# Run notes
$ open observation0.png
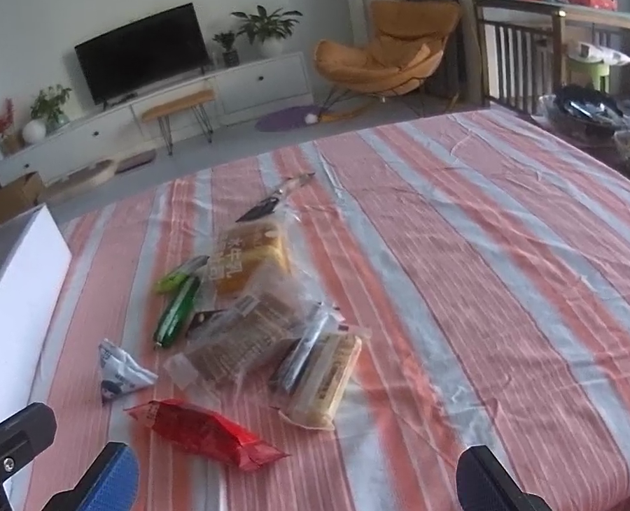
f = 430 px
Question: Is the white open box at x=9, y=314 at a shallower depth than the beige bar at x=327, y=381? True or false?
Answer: False.

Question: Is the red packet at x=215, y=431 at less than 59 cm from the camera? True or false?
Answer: True.

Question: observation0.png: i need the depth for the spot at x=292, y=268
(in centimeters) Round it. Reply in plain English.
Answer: Relative to the camera, the spot at x=292, y=268 sits at a depth of 46 cm.

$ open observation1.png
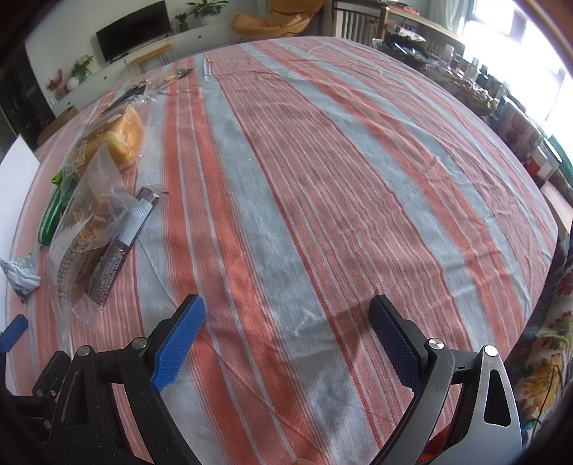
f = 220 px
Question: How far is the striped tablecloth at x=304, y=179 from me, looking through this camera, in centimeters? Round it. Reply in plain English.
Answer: The camera's distance to the striped tablecloth at x=304, y=179 comes out to 16 cm.

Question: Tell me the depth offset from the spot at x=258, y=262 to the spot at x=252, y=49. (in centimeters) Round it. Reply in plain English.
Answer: Subtracting the depth of the spot at x=258, y=262 from that of the spot at x=252, y=49 gives 22 cm.

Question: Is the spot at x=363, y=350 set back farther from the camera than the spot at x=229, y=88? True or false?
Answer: False.

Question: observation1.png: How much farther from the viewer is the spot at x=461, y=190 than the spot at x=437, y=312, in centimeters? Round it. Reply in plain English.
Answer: Behind the spot at x=437, y=312, at a greater camera distance, sits the spot at x=461, y=190, by 4 cm.

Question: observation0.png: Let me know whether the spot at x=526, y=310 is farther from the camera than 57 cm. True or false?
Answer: False.

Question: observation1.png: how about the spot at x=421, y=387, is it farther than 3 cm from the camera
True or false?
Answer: True.

